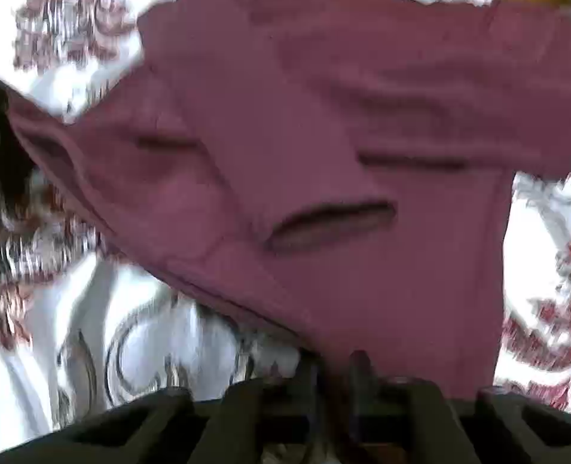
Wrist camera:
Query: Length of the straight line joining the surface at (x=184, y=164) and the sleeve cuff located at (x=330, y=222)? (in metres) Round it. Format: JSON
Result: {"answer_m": 0.10}
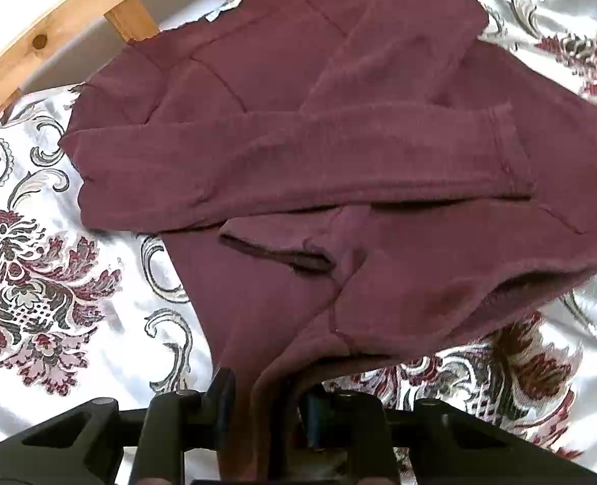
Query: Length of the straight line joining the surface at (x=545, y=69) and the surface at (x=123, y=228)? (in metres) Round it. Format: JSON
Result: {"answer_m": 0.40}
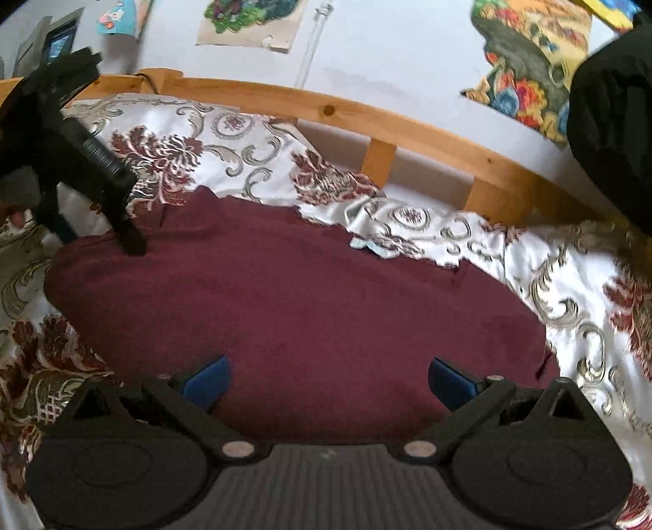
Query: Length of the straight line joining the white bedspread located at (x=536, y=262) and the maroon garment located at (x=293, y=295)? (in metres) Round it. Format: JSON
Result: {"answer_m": 0.32}
